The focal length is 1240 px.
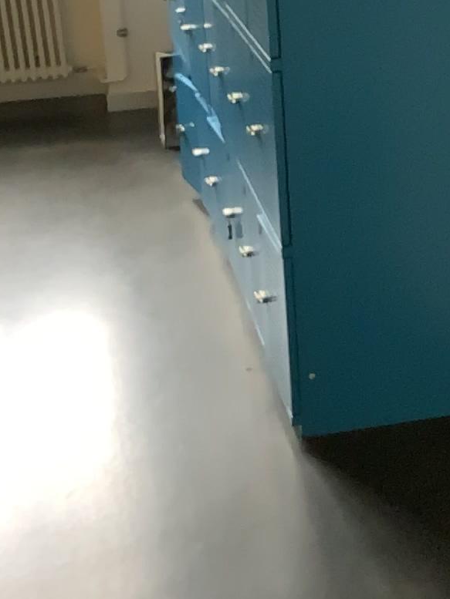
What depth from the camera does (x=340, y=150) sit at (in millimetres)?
2616

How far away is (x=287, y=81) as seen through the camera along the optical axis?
2527 millimetres

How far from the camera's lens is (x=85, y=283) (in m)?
3.82

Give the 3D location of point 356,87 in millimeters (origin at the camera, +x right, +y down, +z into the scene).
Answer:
(275, -443, 2562)

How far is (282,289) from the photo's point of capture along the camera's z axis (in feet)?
9.02

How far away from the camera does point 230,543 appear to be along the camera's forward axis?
8.38ft

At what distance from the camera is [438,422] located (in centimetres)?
290

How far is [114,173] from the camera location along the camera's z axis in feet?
15.7

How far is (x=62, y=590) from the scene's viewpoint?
246 cm

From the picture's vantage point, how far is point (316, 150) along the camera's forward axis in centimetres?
261

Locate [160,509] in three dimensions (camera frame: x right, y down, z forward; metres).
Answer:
(-0.13, 0.44, 2.68)
